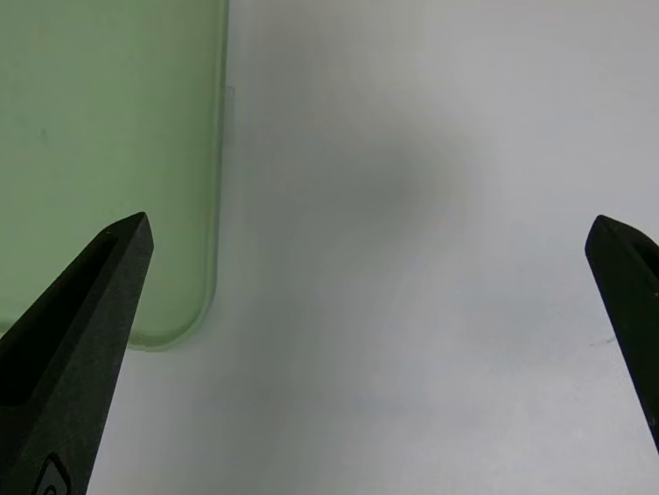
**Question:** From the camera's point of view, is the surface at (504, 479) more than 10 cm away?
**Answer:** yes

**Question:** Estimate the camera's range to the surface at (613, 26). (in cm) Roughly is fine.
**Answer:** ~27 cm

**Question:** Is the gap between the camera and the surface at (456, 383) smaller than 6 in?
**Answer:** no

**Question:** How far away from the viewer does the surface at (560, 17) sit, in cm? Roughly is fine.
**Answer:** ~28 cm

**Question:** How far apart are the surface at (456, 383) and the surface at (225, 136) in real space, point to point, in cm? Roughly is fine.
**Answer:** ~18 cm

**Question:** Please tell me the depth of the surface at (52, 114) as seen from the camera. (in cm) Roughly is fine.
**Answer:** ~32 cm

